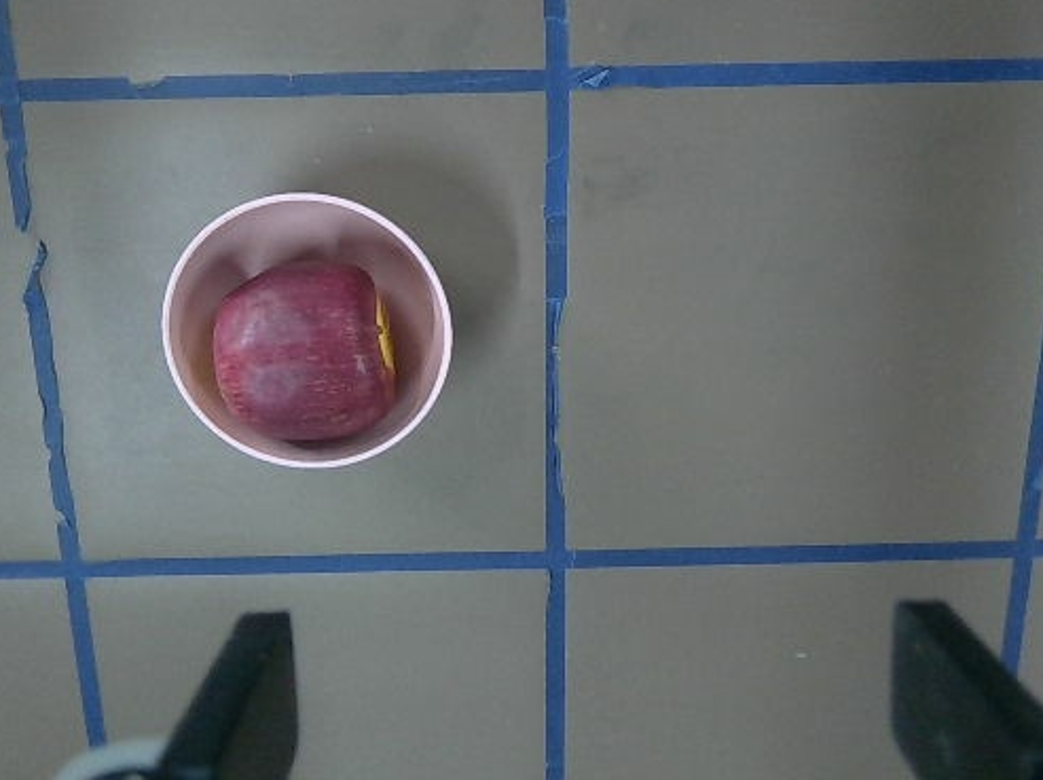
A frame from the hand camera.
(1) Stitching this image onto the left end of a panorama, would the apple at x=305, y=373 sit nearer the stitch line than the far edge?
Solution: no
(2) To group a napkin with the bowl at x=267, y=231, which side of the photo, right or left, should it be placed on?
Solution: left
